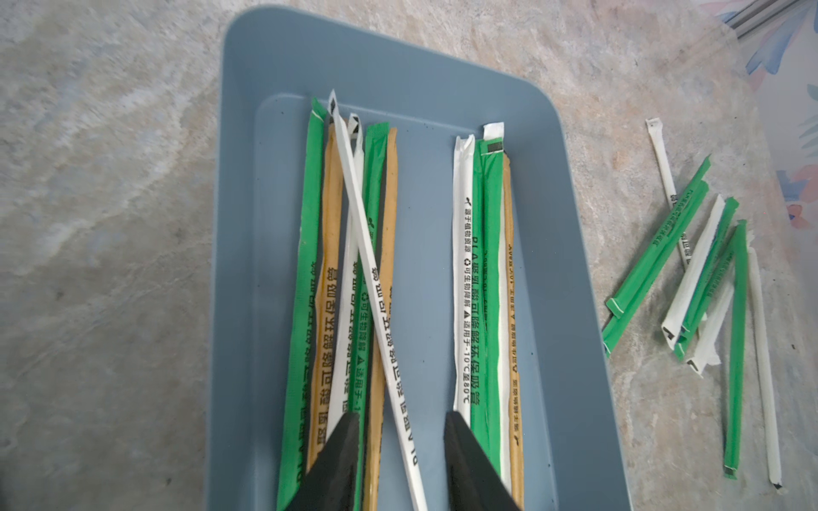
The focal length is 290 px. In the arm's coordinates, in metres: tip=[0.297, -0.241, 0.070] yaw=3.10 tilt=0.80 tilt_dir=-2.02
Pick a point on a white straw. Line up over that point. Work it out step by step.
White straw: pixel (358, 231)
Going straight down, the gripper lands at: (369, 396)
Gap right in the picture ~ -0.010 m
Gap up in the picture ~ 0.073 m
Picture right, in the arm's axes = (cos(yaw), sin(yaw)) = (cos(3.10), sin(3.10)) = (-0.999, 0.042)
Picture up, in the arm's axes = (-sin(yaw), cos(yaw)) = (-0.042, -0.999)
Move = gap right * picture right + gap up * picture up = -0.010 * (-0.999, 0.042) + 0.073 * (-0.042, -0.999) = (0.007, -0.073) m
New position = tip + move = (0.297, -0.241) + (0.007, -0.073) = (0.304, -0.314) m
Length of the move = sqrt(0.007**2 + (-0.073)**2) = 0.073 m
Already lined up (within 0.02 m)? 0.073 >= 0.02, so no
